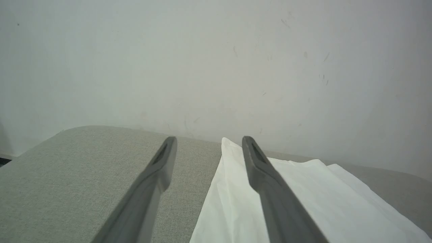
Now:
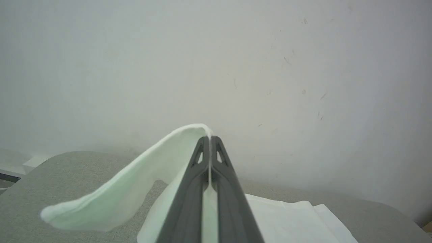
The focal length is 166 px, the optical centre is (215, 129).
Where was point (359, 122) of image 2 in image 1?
[368, 83]
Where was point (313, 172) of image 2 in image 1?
[325, 144]
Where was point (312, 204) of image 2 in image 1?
[325, 164]
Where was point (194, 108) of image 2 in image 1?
[197, 82]
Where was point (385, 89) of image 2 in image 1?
[391, 46]
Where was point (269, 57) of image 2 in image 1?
[266, 22]
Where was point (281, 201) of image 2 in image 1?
[291, 161]
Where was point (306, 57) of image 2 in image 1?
[304, 18]
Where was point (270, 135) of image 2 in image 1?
[275, 105]
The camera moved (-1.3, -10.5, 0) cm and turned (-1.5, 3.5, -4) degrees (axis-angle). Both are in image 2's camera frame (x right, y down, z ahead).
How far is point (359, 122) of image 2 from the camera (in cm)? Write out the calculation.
In image 1: (368, 83)
Lens distortion: too large to triangulate
Depth by eye ≈ 55.4 cm
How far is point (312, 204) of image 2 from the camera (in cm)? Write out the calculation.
In image 1: (325, 164)
Lens distortion: small
With the camera's turn undone = (325, 164) rotated by (1.5, -3.5, 4) degrees = (308, 165)
Shift in y = 165 - 204 = -39 px
Pixels from centre = 165 - 129 = 36 px
Depth = (focal length · move down - pixels from centre · move ahead) / shift = (166 · (-10.5) - 36 · 0) / (-39) = (-1743 - 0) / (-39) = -1743 / (-39) = 44.7 cm
